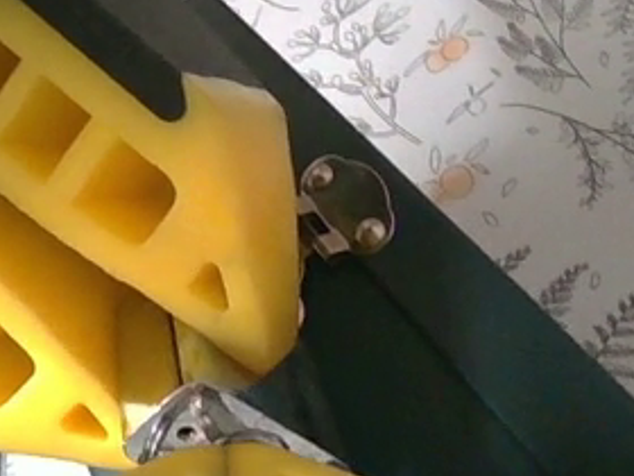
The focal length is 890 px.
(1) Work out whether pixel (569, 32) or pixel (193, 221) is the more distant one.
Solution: pixel (569, 32)
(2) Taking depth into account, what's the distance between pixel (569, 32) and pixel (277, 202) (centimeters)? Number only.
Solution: 22.7
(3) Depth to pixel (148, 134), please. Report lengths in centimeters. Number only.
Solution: 10.0
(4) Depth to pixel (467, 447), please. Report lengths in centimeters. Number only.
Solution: 12.8
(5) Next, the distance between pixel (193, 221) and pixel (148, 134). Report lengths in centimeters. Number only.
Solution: 1.2
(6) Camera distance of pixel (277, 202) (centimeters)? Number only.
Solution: 11.7
